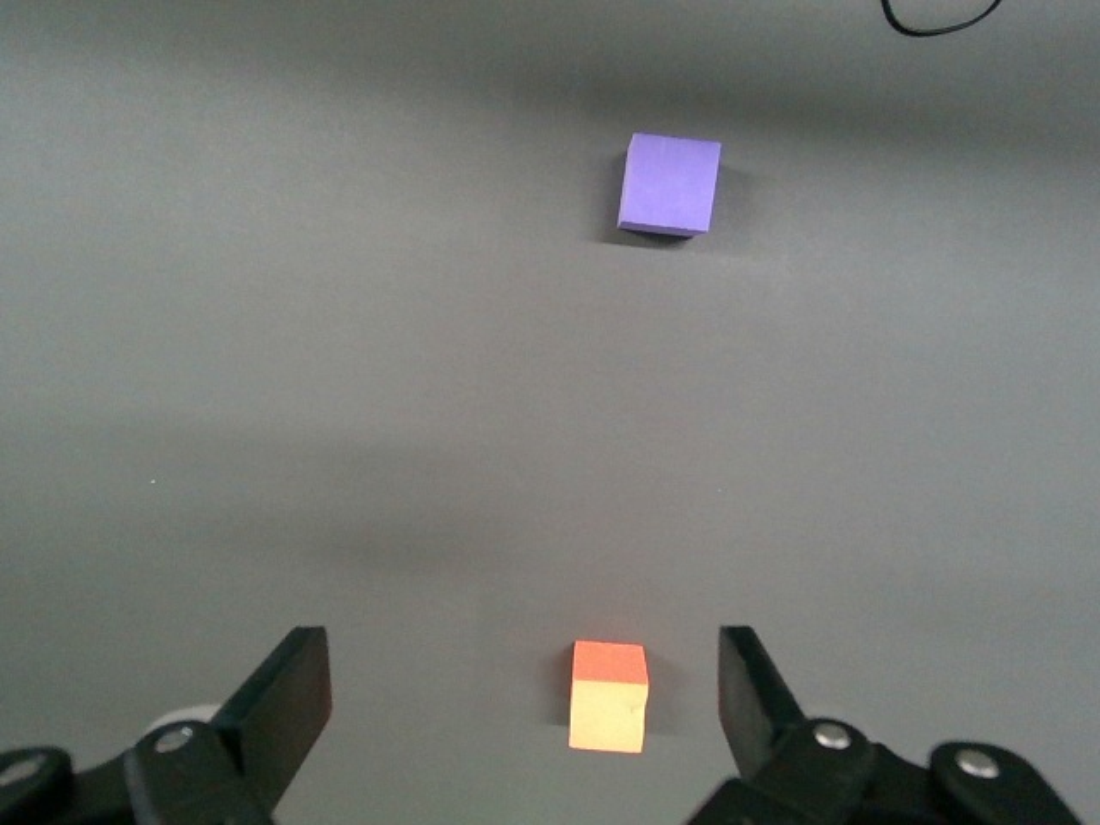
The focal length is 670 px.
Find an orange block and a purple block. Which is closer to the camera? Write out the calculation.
Orange block: pixel (609, 698), depth ≈ 53.5 cm
Purple block: pixel (669, 183), depth ≈ 46.5 cm
Comparison: 46.5 < 53.5
Closer: purple block
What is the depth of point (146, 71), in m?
0.518
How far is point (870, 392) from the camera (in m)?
0.543
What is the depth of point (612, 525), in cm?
57.0
